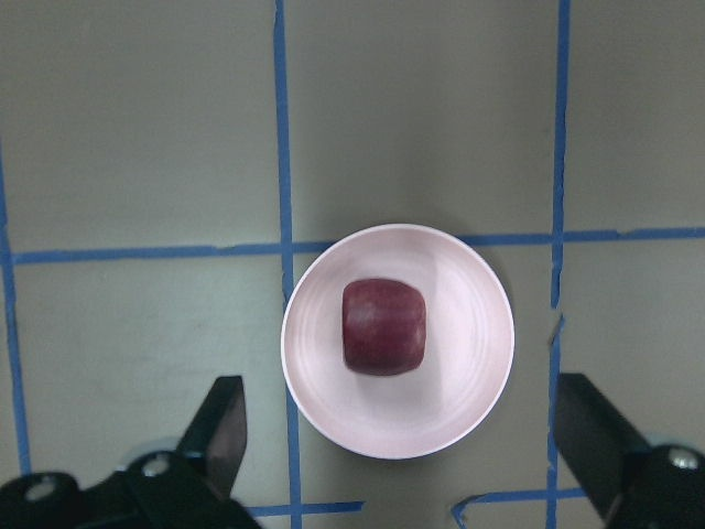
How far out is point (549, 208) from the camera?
0.455 m

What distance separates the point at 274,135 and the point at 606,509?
38.4cm

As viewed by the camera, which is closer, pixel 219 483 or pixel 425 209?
pixel 219 483

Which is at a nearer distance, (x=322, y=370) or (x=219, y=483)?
(x=219, y=483)

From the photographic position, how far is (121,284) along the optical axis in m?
0.445

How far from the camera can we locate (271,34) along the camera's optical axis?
427 mm

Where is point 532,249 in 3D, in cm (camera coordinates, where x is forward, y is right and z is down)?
(45.8, 15.2, -1.1)

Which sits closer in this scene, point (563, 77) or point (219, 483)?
point (219, 483)

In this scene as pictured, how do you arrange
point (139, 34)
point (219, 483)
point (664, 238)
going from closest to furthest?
point (219, 483) → point (139, 34) → point (664, 238)

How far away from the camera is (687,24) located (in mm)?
441

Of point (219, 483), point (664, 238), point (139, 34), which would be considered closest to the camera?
point (219, 483)

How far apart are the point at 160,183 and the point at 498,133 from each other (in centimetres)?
29.2

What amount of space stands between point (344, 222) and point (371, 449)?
0.199 meters

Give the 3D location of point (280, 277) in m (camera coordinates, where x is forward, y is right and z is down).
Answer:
(0.452, -0.071, 0.013)

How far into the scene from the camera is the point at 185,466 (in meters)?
0.100

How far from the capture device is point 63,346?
0.449 metres

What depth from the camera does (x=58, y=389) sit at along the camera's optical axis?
453mm

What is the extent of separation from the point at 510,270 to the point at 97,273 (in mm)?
361

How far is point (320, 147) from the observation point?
1.444 feet

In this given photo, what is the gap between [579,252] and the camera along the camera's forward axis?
46.1 cm

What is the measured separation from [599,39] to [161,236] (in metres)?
0.412

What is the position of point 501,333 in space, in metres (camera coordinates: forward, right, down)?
(0.443, 0.120, 0.061)

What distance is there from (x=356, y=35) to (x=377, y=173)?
0.378 ft
